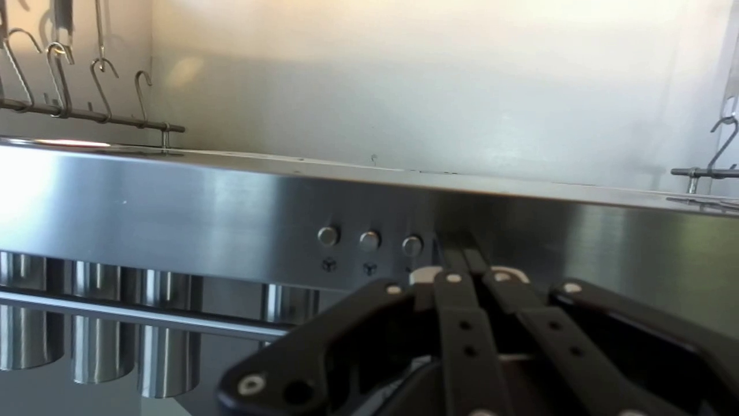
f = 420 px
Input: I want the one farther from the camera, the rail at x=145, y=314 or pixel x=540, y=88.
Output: Pixel x=540, y=88, by depth.
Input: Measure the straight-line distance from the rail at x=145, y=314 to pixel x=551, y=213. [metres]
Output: Estimated: 0.205 metres.
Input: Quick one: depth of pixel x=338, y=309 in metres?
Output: 0.110 metres from the camera.
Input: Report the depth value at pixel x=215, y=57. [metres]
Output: It's roughly 0.682 metres from the lens.
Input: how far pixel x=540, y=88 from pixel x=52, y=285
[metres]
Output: About 0.627 metres, straight-line.
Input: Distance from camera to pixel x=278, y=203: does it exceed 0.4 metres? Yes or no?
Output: no
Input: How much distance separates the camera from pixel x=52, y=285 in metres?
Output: Looks like 0.242 metres.
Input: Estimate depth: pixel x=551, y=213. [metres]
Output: Looks like 0.170 metres.
